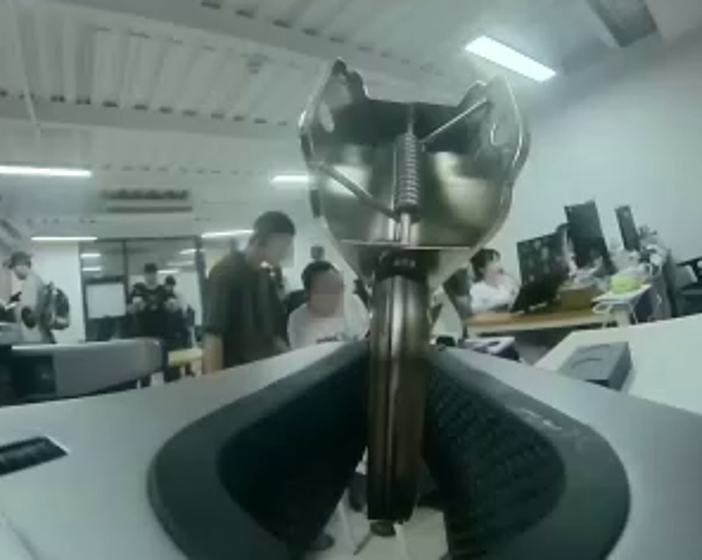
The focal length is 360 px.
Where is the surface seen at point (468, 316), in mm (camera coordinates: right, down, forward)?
(890, 309, 2752)

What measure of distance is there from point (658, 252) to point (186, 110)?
16.081ft

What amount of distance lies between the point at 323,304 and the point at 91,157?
4325mm

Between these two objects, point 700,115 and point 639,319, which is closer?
point 639,319

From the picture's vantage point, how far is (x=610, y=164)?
10.715 ft

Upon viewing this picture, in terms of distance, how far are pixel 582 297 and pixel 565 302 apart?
10.9 cm

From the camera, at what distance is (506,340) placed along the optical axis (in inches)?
69.39

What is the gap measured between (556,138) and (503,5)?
6.324 feet

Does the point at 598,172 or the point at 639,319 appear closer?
the point at 639,319

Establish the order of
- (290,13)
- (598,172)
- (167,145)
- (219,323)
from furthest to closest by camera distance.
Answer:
(167,145) → (598,172) → (290,13) → (219,323)

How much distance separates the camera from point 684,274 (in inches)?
112.21

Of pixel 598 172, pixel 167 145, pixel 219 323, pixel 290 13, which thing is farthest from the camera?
pixel 167 145

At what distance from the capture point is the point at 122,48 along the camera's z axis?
2.300m

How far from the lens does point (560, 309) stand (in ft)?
6.710

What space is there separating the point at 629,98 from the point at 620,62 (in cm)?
45.6

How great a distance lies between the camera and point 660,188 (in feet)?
9.608

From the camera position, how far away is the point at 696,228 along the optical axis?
2.742m

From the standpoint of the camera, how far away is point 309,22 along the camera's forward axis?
7.774 ft

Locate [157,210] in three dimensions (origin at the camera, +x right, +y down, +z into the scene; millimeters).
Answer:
(-3227, -1002, 5640)

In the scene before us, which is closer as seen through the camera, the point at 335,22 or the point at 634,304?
the point at 634,304

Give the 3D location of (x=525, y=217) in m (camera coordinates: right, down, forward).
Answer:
(2.176, -0.698, 4.142)

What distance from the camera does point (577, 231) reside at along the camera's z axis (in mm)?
2067

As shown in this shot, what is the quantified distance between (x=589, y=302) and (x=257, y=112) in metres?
3.758
